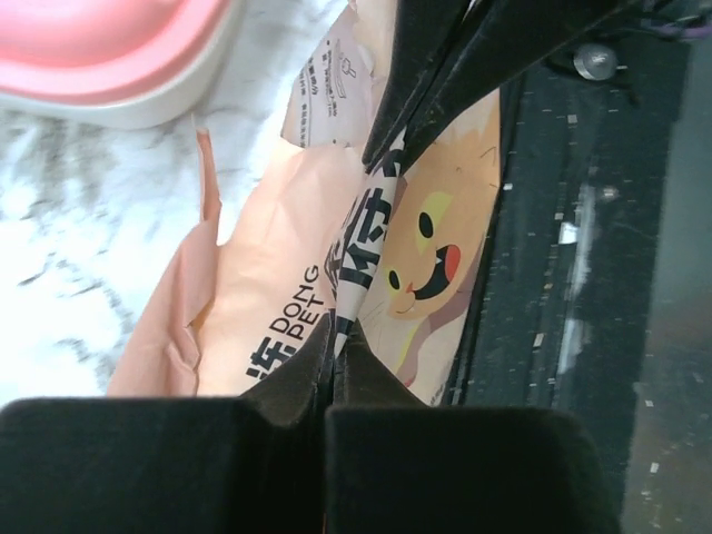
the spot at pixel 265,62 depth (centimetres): 28.8
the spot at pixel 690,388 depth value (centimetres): 30.7
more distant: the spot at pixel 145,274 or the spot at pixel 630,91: spot at pixel 630,91
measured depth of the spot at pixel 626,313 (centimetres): 30.6
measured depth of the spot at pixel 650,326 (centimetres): 30.8
